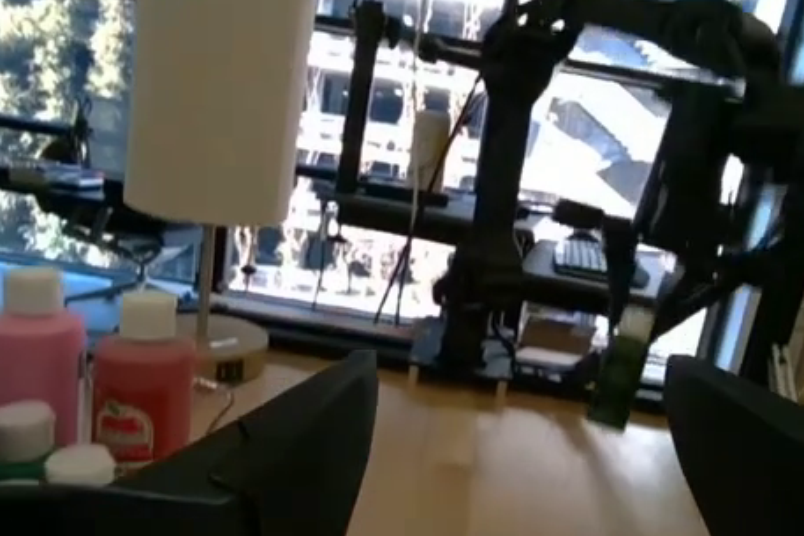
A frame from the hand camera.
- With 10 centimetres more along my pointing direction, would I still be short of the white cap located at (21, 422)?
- Yes
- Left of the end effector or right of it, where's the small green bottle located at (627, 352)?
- Right
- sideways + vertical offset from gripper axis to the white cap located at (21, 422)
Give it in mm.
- 237 millimetres left, 112 millimetres down
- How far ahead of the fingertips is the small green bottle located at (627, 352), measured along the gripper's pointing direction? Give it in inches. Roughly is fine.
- 13 inches
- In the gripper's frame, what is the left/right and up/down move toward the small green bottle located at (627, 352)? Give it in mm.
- 123 millimetres right, 166 millimetres down
